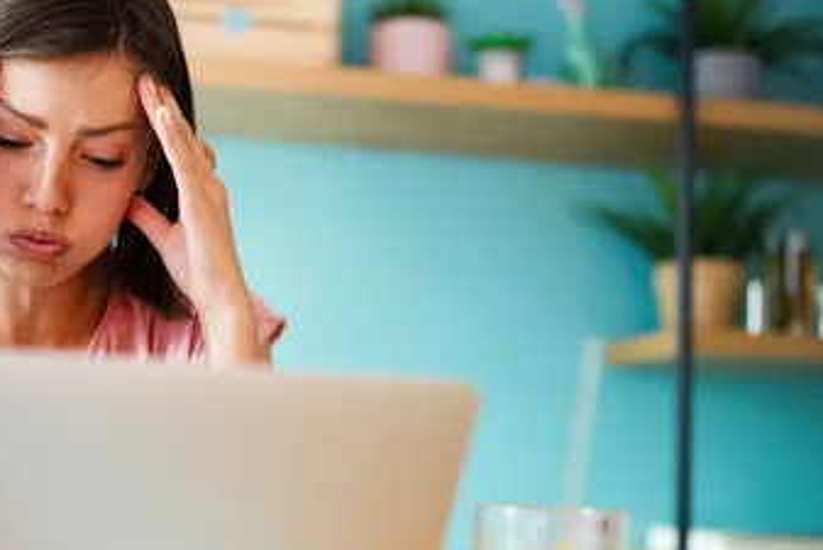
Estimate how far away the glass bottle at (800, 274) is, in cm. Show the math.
Opposite edges: (800, 225), (800, 334)
Actual size ~ 18.9 cm
Size in pixels = 334 - 225 = 109 px
Focal length ~ 1360 px
Depth = focal length * actual size / size in pixels = 1360 * 18.9 / 109 = 235.8 cm
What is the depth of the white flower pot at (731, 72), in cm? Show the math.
Opposite edges: (694, 72), (760, 72)
Actual size ~ 11.3 cm
Size in pixels = 760 - 694 = 66 px
Depth = focal length * actual size / size in pixels = 1360 * 11.3 / 66 = 232.8 cm
